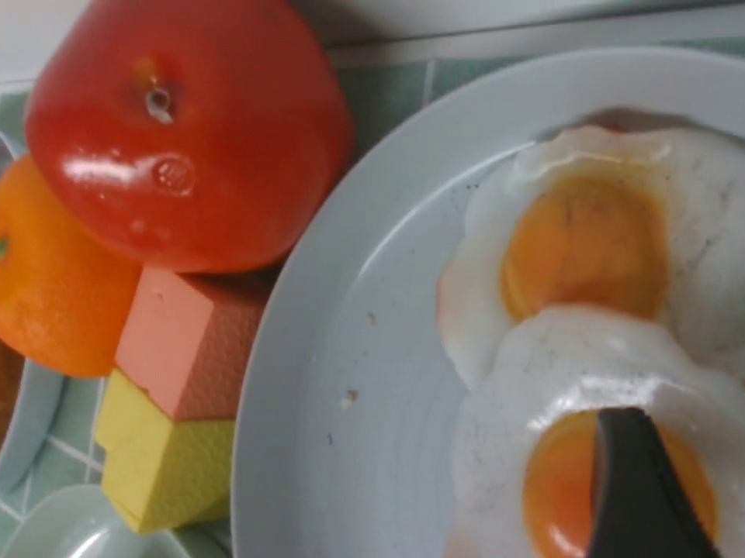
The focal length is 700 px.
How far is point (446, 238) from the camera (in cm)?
18.1
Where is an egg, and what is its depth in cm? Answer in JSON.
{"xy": [655, 225], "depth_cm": 14.3}
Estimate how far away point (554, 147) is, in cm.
15.9
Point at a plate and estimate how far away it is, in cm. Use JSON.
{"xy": [341, 466], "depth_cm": 19.7}
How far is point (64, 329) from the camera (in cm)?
21.0
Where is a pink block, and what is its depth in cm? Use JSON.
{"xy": [182, 351], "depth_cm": 19.8}
